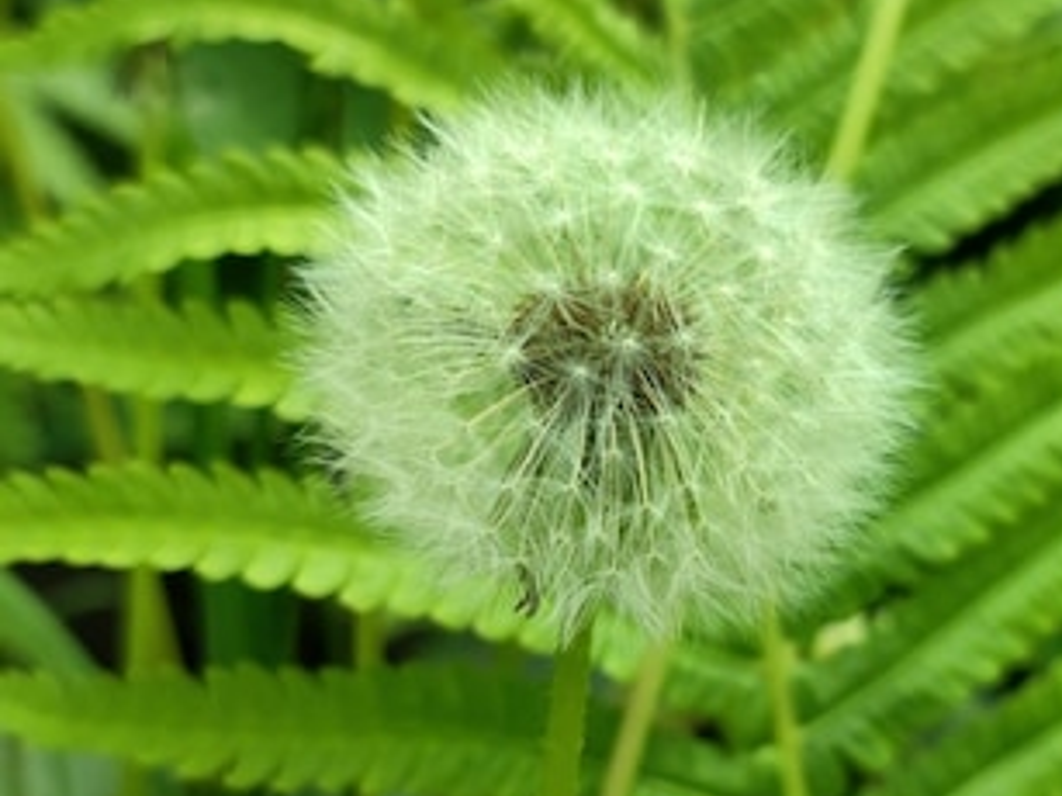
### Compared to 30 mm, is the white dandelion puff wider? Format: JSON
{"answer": true}

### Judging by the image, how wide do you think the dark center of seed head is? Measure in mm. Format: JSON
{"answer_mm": 13}

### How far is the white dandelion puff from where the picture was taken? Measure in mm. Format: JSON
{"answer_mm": 242}

